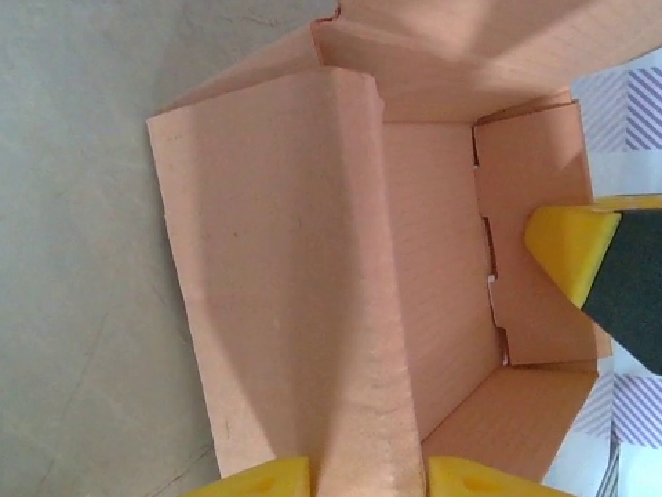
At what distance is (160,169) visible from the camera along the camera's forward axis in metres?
0.097

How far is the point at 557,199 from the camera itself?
7.75 inches

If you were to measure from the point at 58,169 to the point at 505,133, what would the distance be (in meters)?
0.159

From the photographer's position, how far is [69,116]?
0.088 meters

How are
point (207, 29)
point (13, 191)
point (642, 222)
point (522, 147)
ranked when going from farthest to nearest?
point (522, 147) > point (642, 222) > point (207, 29) > point (13, 191)

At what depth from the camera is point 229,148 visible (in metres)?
0.092

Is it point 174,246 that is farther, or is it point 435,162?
point 435,162

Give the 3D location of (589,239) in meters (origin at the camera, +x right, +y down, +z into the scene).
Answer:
(0.087, -0.003, 0.176)

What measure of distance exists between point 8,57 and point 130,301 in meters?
0.041

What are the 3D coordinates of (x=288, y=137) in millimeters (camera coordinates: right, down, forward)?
(-6, -17, 86)

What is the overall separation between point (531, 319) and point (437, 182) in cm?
6.9

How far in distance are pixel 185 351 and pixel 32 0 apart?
0.205ft

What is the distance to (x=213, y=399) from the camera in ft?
0.337

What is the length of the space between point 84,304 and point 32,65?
3.7 centimetres

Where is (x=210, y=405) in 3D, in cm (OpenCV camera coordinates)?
(-2.3, 3.0, 10.2)

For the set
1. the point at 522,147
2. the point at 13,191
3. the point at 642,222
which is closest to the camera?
the point at 13,191

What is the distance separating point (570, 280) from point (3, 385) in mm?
166

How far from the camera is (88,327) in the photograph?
9.1cm

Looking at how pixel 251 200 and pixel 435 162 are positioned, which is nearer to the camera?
pixel 251 200

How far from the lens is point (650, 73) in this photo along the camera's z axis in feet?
1.905

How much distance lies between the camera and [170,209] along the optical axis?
9.8 cm

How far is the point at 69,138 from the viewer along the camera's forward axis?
0.287ft

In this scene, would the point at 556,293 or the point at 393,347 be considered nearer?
the point at 393,347
